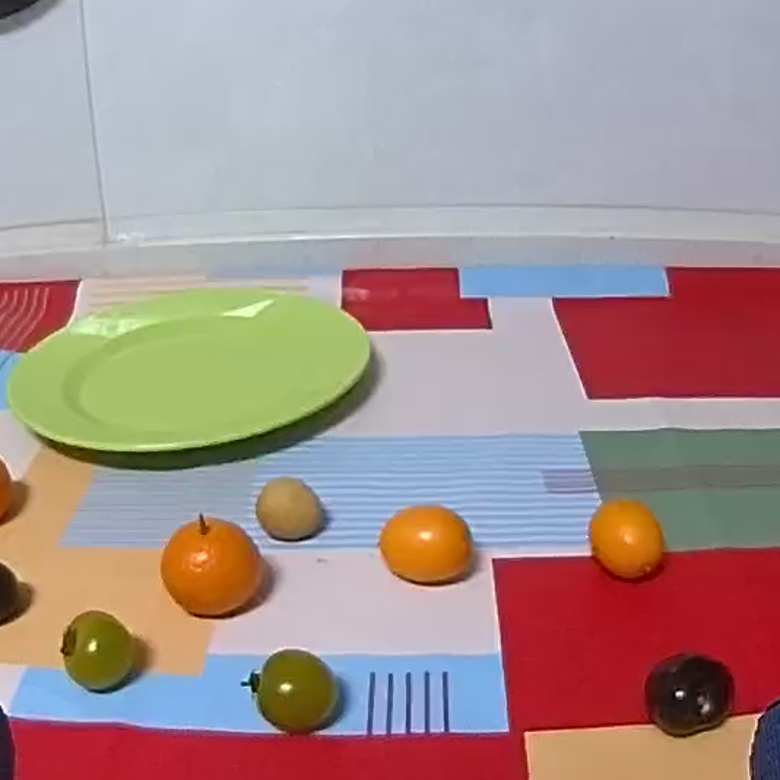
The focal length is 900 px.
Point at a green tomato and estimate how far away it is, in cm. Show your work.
Pixel: (298, 687)
Opposite edges: (264, 661), (329, 727)
Size in pixels = √((329 − 264)² + (727 − 661)²) = 93 px
Actual size ≈ 3.1 cm
Depth = focal length × actual size / size in pixels = 900 × 3.1 / 93 = 30.0 cm
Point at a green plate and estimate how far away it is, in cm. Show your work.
Pixel: (187, 374)
Opposite edges: (6, 392), (370, 349)
Size in pixels = √((370 − 6)² + (392 − 349)²) = 367 px
Actual size ≈ 21.7 cm
Depth = focal length × actual size / size in pixels = 900 × 21.7 / 367 = 53.2 cm
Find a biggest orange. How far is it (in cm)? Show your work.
Pixel: (211, 564)
Opposite edges: (174, 532), (248, 606)
Size in pixels = √((248 − 174)² + (606 − 532)²) = 105 px
Actual size ≈ 4.1 cm
Depth = focal length × actual size / size in pixels = 900 × 4.1 / 105 = 35.1 cm
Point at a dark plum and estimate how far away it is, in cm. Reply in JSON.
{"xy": [690, 694], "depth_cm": 27.6}
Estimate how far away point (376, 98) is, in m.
0.61
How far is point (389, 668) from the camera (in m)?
0.32
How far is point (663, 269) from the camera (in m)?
0.65
